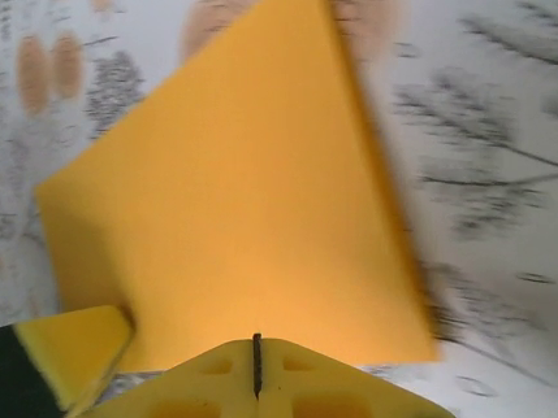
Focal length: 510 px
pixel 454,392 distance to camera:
4.4 in
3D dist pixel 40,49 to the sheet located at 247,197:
6.1 in
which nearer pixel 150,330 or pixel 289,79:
Pixel 289,79
